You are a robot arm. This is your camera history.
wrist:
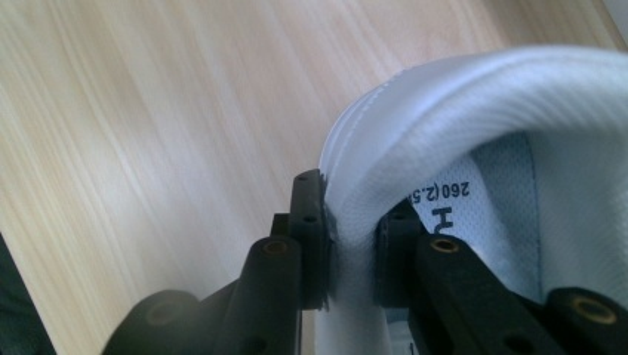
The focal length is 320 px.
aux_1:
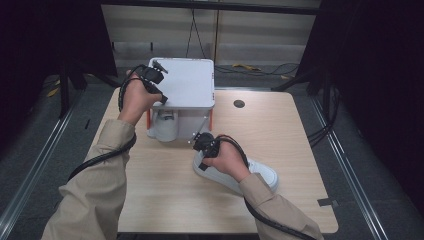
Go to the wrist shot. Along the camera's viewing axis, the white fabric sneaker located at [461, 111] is 67 millimeters out.
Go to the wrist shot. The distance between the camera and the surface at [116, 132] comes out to 169 millimeters.
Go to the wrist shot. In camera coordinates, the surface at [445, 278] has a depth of 60 millimeters.
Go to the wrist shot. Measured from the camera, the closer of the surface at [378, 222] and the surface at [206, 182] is the surface at [378, 222].
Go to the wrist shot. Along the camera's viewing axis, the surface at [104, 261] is 172 millimeters out.
